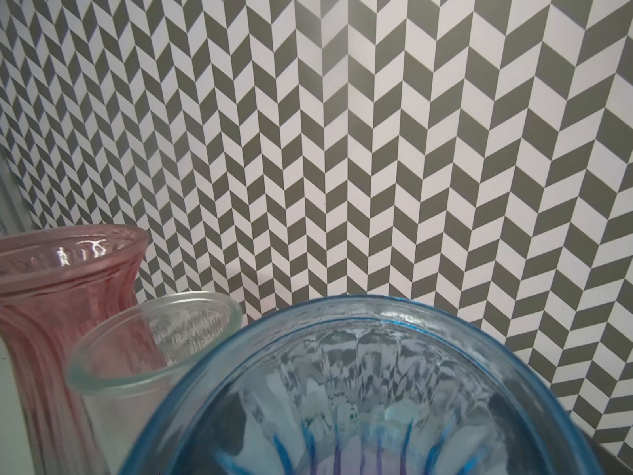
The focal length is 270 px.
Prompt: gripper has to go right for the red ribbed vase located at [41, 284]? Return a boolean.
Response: false

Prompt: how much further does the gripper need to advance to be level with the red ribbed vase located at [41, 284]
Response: I'd say 4.6 cm.

